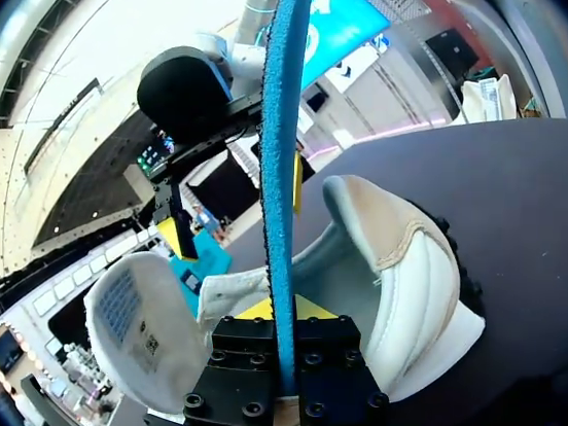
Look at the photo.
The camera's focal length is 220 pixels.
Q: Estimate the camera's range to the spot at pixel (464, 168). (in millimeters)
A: It's about 206 millimeters away.
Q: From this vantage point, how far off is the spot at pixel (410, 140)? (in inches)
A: About 17.2 inches from the camera.
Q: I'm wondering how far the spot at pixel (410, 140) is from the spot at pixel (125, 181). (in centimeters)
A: Best guess: 826.3 centimeters.
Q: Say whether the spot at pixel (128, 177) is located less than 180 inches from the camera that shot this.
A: no
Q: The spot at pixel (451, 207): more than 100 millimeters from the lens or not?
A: yes
